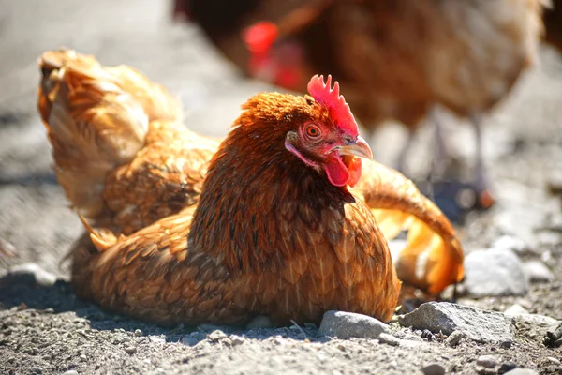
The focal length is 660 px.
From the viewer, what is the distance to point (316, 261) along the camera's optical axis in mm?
2666

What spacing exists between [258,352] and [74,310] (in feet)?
4.25

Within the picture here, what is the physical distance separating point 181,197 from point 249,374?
51.5 inches

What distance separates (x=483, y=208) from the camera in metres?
5.41

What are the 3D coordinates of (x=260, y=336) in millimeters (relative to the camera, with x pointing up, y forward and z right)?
(-591, 2619, -80)

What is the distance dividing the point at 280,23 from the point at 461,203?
2591 mm

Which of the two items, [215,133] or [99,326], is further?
[215,133]

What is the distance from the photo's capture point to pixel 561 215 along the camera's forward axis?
16.2ft

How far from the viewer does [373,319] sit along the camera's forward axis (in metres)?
2.68

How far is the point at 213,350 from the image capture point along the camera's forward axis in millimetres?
2486

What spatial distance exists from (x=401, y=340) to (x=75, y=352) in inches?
53.5

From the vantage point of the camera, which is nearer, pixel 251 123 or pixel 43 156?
pixel 251 123

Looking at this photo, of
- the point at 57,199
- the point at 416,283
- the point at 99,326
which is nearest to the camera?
the point at 99,326

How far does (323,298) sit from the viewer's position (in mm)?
2717

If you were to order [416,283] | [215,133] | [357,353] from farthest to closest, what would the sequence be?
[215,133]
[416,283]
[357,353]

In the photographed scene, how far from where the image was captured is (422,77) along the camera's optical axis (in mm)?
5633

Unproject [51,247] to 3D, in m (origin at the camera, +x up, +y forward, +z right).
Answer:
(-0.41, 4.49, -1.56)

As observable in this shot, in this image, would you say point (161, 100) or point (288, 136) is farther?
point (161, 100)

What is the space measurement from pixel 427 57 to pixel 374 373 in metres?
3.75

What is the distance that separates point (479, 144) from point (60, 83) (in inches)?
140

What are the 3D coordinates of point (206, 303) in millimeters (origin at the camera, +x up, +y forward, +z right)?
(-485, 2756, -312)

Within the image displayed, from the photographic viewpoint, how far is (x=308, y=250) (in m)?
2.67

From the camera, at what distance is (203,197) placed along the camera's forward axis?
294 centimetres
